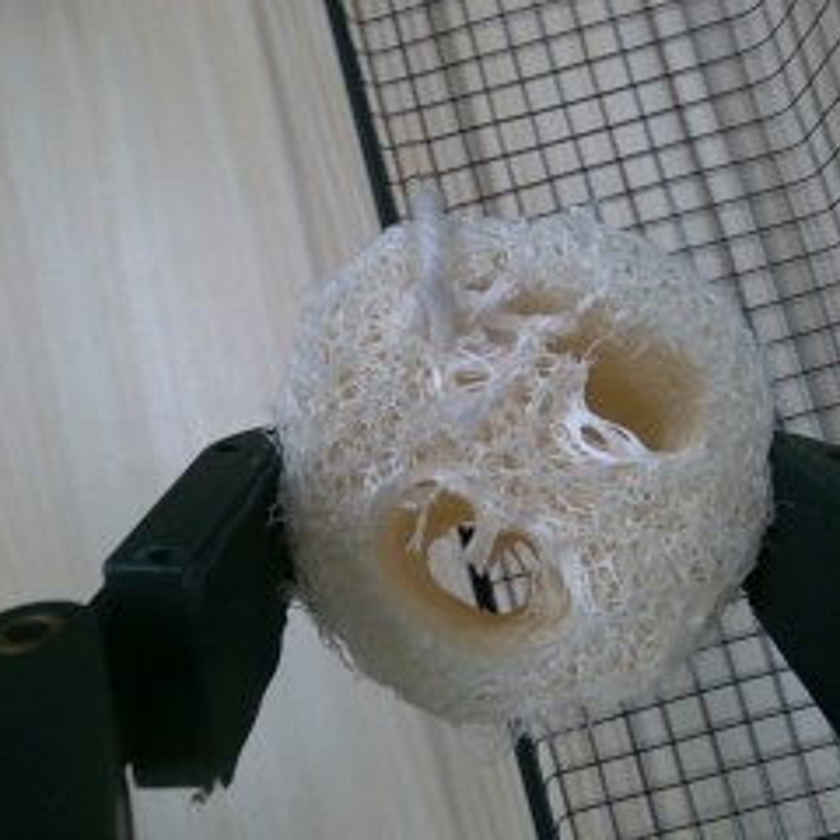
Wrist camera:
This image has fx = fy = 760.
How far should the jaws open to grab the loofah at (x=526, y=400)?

5.7 centimetres wide.

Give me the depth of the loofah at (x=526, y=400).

Roughly 8.4 centimetres.

